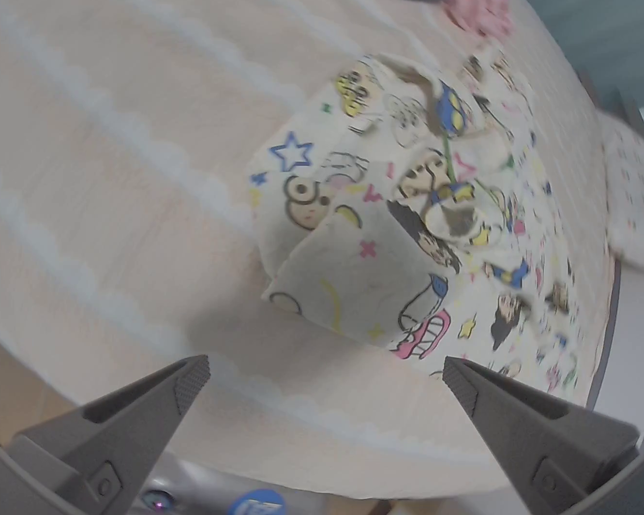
**Question:** Camera distance of pixel 118,353, in cm? Number only.
**Answer:** 10.6

**Question:** Depth of pixel 346,62 from the viewer, in cm? Number only.
**Answer:** 15.2

**Question:** Pixel 186,113 is how far from the camera, in cm? Number only.
**Answer:** 11.5

**Question:** depth check: pixel 486,358 beyond pixel 233,91? (Y/N)
**Answer:** Y

**Question:** How far off is pixel 410,121 from whoever took this picture, in cm? Number only.
**Answer:** 16.3

**Question:** What is the distance between pixel 486,358 and pixel 346,62, measured point to point, in cm? Number only.
**Answer:** 28.8

**Question:** depth of pixel 137,265
(in cm) Number only.
**Answer:** 10.9

